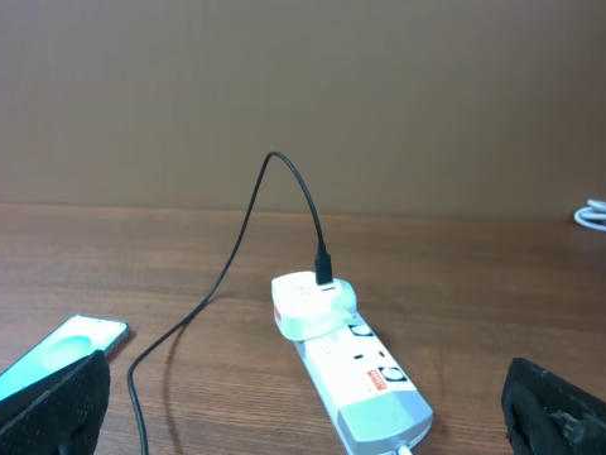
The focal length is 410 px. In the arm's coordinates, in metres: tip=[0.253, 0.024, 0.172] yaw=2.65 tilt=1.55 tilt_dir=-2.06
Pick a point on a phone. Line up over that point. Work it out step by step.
Phone: at (85, 335)
Going straight down, the gripper lands: below the picture
Error right in the picture ≈ -0.210 m
Error up in the picture ≈ 0.227 m
Picture right, in the arm's axes = (cos(yaw), sin(yaw)) = (cos(2.65), sin(2.65)) = (-0.882, 0.472)
Picture up, in the arm's axes = (-sin(yaw), cos(yaw)) = (-0.472, -0.882)
Move = error right × picture right + error up × picture up = -0.210 × (-0.882, 0.472) + 0.227 × (-0.472, -0.882) = (0.078, -0.299) m
Goal = tip + move = (0.253, 0.024) + (0.078, -0.299) = (0.331, -0.275) m
Distance to move = √(0.078² + (-0.299)²) = 0.309 m
Already lined up (within 0.02 m)? 0.309 ≥ 0.02, so no
